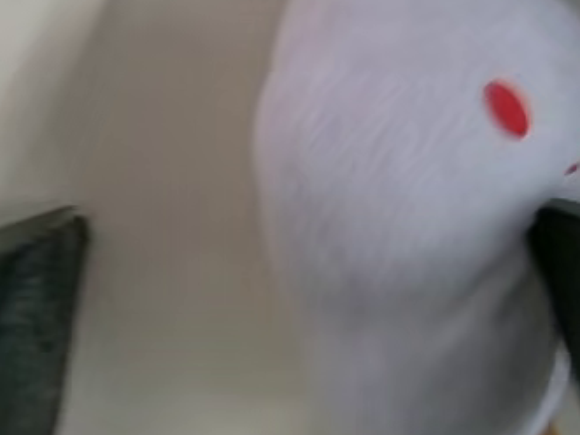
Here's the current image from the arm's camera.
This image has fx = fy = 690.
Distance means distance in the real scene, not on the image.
**Question:** How far does point (479, 316) sit from point (93, 83)?
**Answer:** ~67 mm

**Question:** Point (445, 244) — depth?
**Answer:** ~84 mm

**Question:** Check whether point (305, 272) lies at a greater depth than point (93, 83).
**Answer:** no

